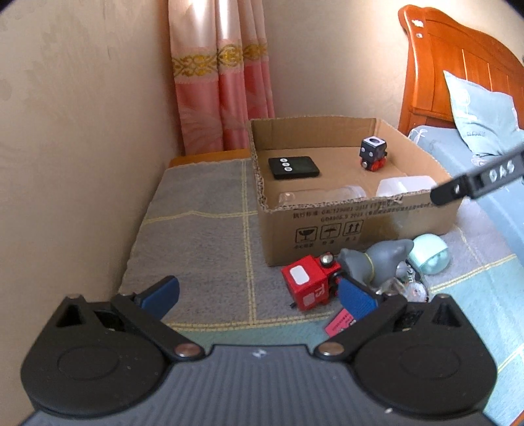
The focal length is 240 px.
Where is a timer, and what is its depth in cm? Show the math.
Pixel: (294, 167)
Edges: (269, 169), (317, 167)
Span in pixels = √((317 − 269)² + (169 − 167)²) = 48 px
True span ≈ 7.2 cm
Depth = focal length × true span ÷ span in pixels = 240 × 7.2 ÷ 48 = 36.0 cm
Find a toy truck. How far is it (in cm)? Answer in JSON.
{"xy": [309, 283], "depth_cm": 18.1}
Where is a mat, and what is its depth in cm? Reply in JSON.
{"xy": [203, 236], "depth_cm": 28.4}
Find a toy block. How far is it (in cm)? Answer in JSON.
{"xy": [372, 153], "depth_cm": 32.9}
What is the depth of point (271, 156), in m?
0.404
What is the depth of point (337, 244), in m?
0.238
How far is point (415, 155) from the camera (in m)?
0.309
